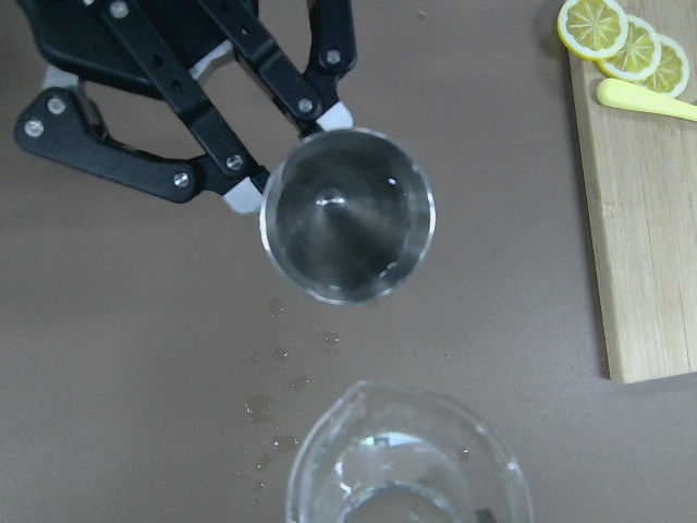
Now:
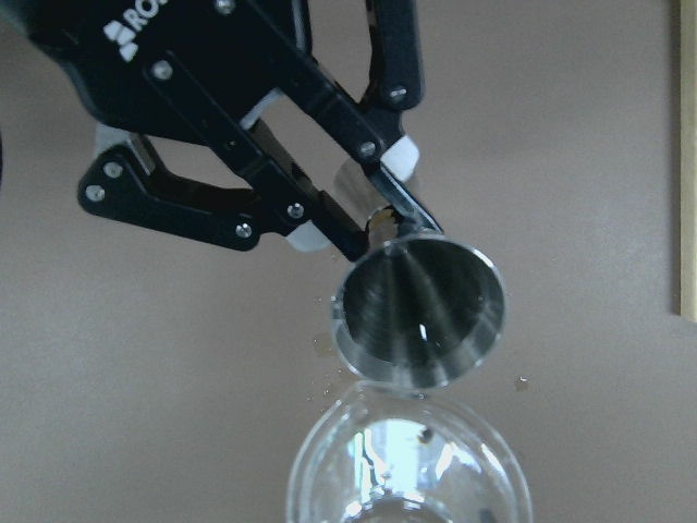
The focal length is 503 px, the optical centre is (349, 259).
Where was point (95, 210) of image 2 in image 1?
[31, 147]
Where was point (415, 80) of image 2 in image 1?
[347, 46]
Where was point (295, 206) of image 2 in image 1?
[234, 157]
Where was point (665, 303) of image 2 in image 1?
[594, 367]
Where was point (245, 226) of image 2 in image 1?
[184, 176]
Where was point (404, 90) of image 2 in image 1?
[339, 54]
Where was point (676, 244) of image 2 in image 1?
[597, 308]
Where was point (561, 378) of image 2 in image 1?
[504, 447]
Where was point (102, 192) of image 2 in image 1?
[42, 128]
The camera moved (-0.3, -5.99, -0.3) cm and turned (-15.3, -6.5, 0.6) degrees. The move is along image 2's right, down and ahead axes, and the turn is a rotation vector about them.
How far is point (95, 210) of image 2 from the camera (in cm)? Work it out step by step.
In image 1: (31, 147)
Lens distortion: small
Without the rotation = (31, 147) rotated by (15.3, 6.5, -0.6) degrees = (78, 10)
Disparity in y = 10 - 210 = -200 px
Pixels from centre = 10 - 259 = -249 px
Depth = (focal length × move down - pixels from centre × move ahead) / disparity = (503 × (-5.99) - (-249) × (-0.3)) / (-200) = (-3012.97 - 74.7) / (-200) = -3087.67 / (-200) = 15.4 cm
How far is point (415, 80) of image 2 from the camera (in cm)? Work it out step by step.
In image 1: (347, 46)
Lens distortion: small
Without the rotation = (347, 46) rotated by (15.3, 6.5, -0.6) degrees = (406, -140)
Disparity in y = -140 - 80 = -220 px
Pixels from centre = -140 - 259 = -399 px
Depth = (focal length × move down - pixels from centre × move ahead) / disparity = (503 × (-5.99) - (-399) × (-0.3)) / (-220) = (-3012.97 - 119.7) / (-220) = -3132.67 / (-220) = 14.2 cm
